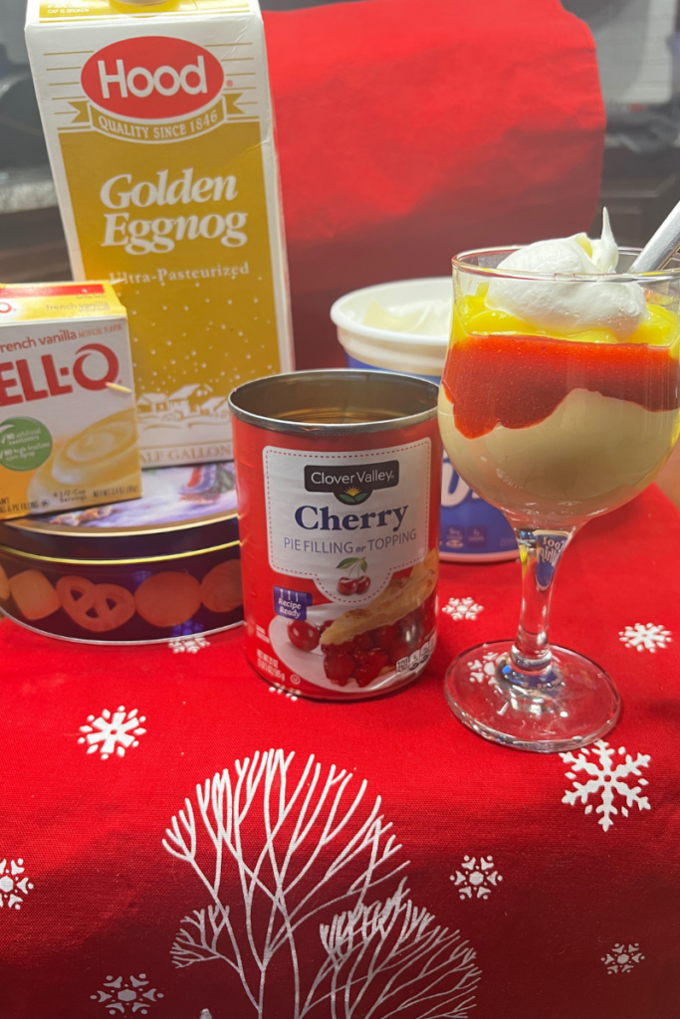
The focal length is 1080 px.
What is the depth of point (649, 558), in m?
0.510
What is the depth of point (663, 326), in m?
0.352
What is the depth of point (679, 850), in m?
0.363
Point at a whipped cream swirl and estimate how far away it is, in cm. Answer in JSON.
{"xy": [569, 295], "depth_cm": 33.8}
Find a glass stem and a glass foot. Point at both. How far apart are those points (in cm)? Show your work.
Glass stem: at (537, 598), depth ≈ 40.5 cm
Glass foot: at (533, 708), depth ≈ 40.3 cm
Gap across the image ≈ 4.0 cm
Depth gap = 40.5 - 40.3 = 0.2 cm
Straight-line distance = √(gap across the image² + depth gap²) = √(4.0² + 0.2²) = 4.0 cm
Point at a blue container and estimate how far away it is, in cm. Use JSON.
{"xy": [426, 363], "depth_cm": 48.0}
